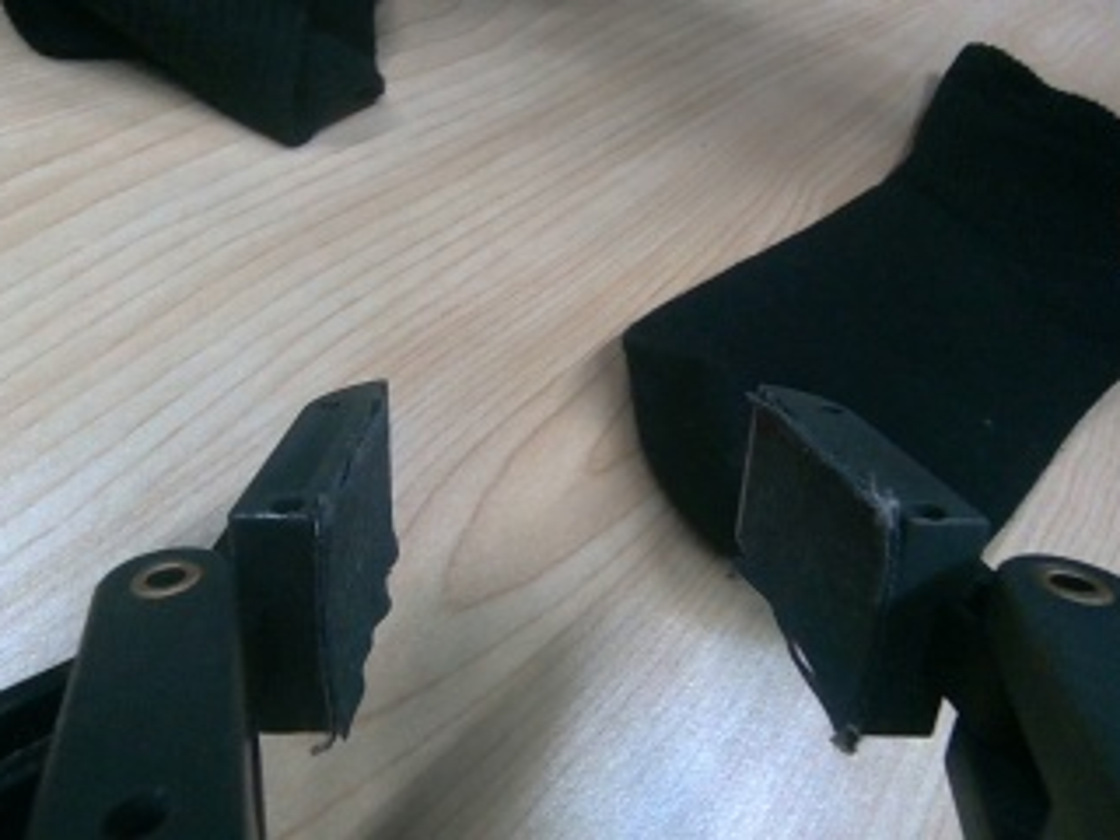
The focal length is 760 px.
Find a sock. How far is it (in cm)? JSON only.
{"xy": [950, 309], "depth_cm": 19.8}
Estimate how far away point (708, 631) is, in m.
0.13
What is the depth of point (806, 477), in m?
0.08
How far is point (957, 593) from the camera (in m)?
0.07
